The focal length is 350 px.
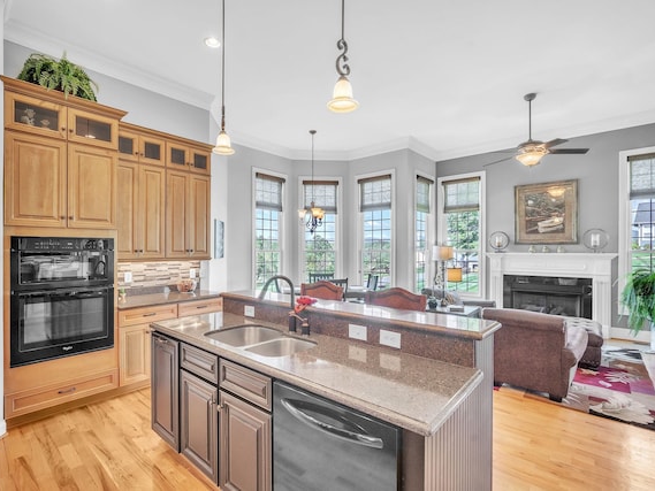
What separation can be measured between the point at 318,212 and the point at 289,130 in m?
1.51

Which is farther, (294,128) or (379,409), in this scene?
(294,128)

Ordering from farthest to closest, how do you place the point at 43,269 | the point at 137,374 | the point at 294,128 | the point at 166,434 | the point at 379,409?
1. the point at 294,128
2. the point at 137,374
3. the point at 43,269
4. the point at 166,434
5. the point at 379,409

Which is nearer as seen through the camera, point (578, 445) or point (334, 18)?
point (578, 445)

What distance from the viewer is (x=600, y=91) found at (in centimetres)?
472

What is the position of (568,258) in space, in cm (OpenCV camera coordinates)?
(404, 21, 601)

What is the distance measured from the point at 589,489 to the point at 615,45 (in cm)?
405

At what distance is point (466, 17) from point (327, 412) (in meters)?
3.46

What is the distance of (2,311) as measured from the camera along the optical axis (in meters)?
2.64

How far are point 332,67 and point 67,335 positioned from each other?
383 cm

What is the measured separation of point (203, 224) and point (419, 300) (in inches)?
109

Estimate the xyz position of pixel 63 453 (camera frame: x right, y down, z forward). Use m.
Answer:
(-1.89, 1.49, 2.44)

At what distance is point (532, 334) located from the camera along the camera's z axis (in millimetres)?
3451

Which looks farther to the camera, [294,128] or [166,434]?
[294,128]

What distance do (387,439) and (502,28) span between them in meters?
3.72

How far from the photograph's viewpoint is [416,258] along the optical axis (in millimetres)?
6794

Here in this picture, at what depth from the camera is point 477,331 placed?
1637 mm

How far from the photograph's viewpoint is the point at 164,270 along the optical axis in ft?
14.0

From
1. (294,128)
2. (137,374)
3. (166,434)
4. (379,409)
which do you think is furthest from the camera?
(294,128)

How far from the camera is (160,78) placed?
4.09 meters

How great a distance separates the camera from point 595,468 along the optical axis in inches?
93.8

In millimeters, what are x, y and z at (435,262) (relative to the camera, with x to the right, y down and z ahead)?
(2262, 363, 7402)

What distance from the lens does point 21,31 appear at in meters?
3.13
